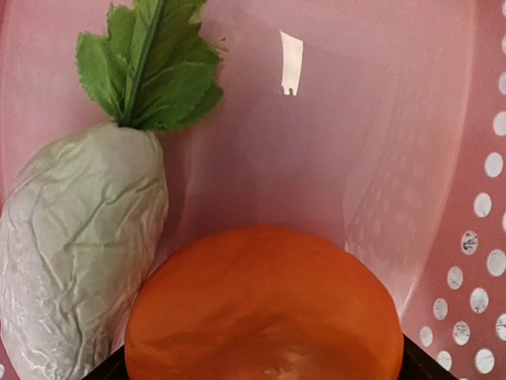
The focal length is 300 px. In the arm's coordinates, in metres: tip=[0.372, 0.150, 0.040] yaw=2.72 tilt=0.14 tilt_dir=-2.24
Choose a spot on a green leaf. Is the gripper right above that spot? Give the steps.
Green leaf: at (148, 73)
Spot straight below the gripper: (258, 310)
Offset right in the image ~ -0.027 m
Offset up in the image ~ 0.089 m
Image right, in the arm's axes = (cos(yaw), sin(yaw)) = (cos(2.72), sin(2.72)) = (-0.912, 0.409)
Image up, in the arm's axes = (-sin(yaw), cos(yaw)) = (-0.409, -0.912)
Move = offset right * image right + offset up * image up = -0.027 * (-0.912, 0.409) + 0.089 * (-0.409, -0.912) = (-0.012, -0.092) m
Goal = tip + move = (0.372, 0.150) + (-0.012, -0.092) = (0.360, 0.058) m
Length of the move = sqrt((-0.012)**2 + (-0.092)**2) = 0.093 m
Lined up (within 0.02 m)? 0.093 >= 0.02, so no
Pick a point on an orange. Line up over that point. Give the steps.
Orange: at (262, 322)
Spot straight below the gripper: (258, 310)
Offset right in the image ~ 0.000 m
Offset up in the image ~ 0.033 m, ignoring height (the point only appears below the landing spot because of the viewpoint)
Image right, in the arm's axes = (cos(yaw), sin(yaw)) = (cos(2.72), sin(2.72)) = (-0.912, 0.409)
Image up, in the arm's axes = (-sin(yaw), cos(yaw)) = (-0.409, -0.912)
Move = offset right * image right + offset up * image up = 0.000 * (-0.912, 0.409) + 0.033 * (-0.409, -0.912) = (-0.013, -0.030) m
Goal = tip + move = (0.372, 0.150) + (-0.013, -0.030) = (0.359, 0.120) m
Length of the move = sqrt((-0.013)**2 + (-0.030)**2) = 0.033 m
Lined up already (within 0.02 m)? 0.033 >= 0.02, so no
